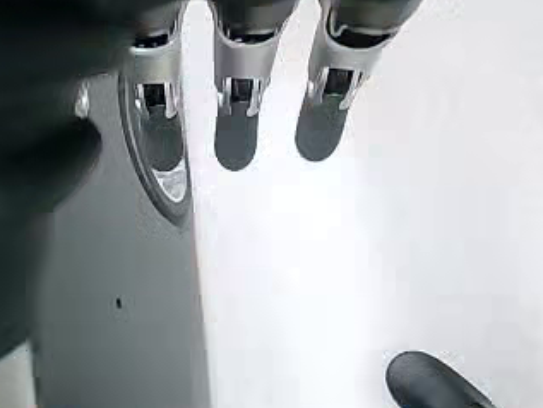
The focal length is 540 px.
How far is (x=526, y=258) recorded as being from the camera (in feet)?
2.044

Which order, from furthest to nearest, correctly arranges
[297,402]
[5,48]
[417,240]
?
[417,240] → [297,402] → [5,48]

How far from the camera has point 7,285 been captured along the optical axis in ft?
0.195

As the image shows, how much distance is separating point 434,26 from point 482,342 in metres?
0.382

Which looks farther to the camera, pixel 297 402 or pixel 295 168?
pixel 295 168

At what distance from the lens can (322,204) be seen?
677 mm

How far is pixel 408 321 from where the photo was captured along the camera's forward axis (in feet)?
2.001

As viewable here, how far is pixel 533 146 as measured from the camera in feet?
2.193

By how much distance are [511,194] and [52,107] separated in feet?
2.148

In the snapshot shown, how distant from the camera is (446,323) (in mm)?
605

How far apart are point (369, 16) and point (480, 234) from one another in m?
0.552

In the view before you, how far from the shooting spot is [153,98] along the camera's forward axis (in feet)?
0.572

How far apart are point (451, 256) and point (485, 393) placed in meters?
0.146

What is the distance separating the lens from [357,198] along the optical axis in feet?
2.210

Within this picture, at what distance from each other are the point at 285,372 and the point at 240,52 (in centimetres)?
49.5

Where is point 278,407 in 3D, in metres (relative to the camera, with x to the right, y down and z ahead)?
(0.010, 0.223, 0.584)

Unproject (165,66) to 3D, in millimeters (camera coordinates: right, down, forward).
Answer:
(-32, -40, 164)

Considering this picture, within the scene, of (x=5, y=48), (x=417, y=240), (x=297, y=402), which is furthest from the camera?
(x=417, y=240)

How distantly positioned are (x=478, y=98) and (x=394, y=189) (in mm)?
136

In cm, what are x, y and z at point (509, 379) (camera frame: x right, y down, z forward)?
(23.4, 17.8, 57.8)

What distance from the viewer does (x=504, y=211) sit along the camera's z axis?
64.5 cm

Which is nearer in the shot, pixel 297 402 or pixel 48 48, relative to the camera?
pixel 48 48

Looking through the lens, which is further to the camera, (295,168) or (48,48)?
(295,168)
